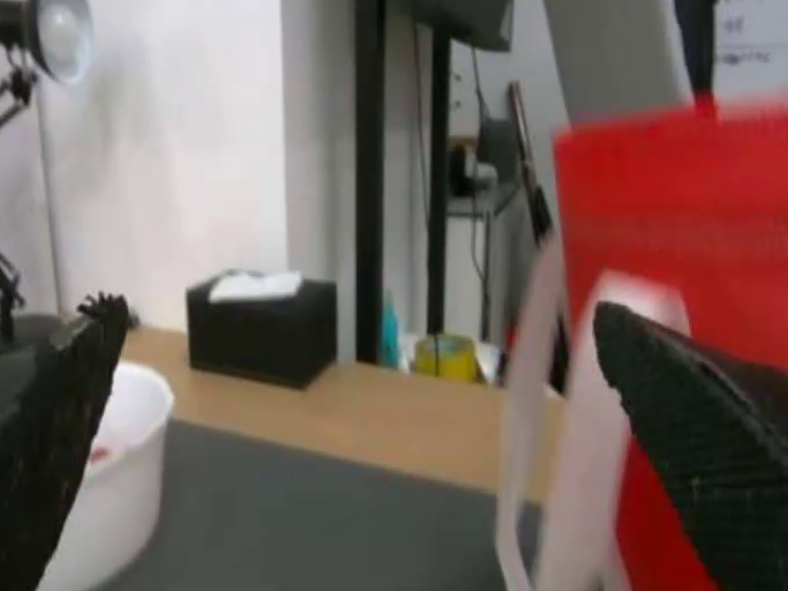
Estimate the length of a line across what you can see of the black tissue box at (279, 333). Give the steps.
Real size ≈ 22.6 cm
Edges: (188, 332), (335, 334)
Size in pixels = √((335 − 188)² + (334 − 332)²) = 147 px
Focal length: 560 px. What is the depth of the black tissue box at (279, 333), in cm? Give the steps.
Depth = focal length × real size ÷ size in pixels = 560 × 22.6 ÷ 147 = 86.1 cm
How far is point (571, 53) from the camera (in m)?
1.718
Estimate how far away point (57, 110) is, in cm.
107.4
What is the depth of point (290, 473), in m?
0.622
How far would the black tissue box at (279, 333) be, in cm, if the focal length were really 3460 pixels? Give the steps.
Depth = focal length × real size ÷ size in pixels = 3460 × 22.6 ÷ 147 = 531.9 cm
